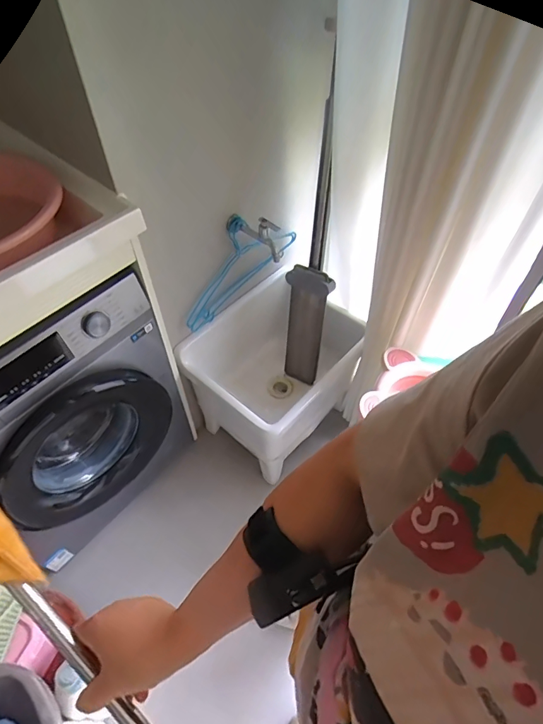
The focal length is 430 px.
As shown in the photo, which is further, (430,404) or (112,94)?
(112,94)

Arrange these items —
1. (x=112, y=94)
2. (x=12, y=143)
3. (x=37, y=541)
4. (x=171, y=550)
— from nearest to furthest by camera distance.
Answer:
(x=12, y=143) < (x=112, y=94) < (x=37, y=541) < (x=171, y=550)

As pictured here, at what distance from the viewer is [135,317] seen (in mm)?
1004

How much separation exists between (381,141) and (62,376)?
868 mm

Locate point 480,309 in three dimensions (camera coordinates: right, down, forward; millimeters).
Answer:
(587, -148, 1218)

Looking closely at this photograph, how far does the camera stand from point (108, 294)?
3.079ft

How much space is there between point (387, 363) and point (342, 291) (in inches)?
15.51

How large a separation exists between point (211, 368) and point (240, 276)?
283mm

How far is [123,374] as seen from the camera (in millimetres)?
1073

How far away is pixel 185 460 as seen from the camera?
57.77 inches

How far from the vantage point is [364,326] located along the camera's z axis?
1.37m

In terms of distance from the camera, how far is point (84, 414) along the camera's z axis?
1.26m

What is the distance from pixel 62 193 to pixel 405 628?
0.94 m

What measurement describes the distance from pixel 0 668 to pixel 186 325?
0.82 m

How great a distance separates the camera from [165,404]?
1.20 metres

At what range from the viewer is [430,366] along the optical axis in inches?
44.17

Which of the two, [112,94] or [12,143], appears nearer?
[12,143]

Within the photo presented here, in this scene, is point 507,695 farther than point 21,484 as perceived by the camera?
No

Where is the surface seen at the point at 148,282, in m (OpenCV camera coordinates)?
(-0.286, -0.184, 1.010)

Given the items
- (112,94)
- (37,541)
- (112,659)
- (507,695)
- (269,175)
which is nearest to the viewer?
(507,695)

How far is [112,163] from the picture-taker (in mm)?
1093

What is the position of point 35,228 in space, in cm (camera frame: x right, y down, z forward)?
(-46.5, -26.3, 85.4)

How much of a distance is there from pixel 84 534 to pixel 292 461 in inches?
26.71
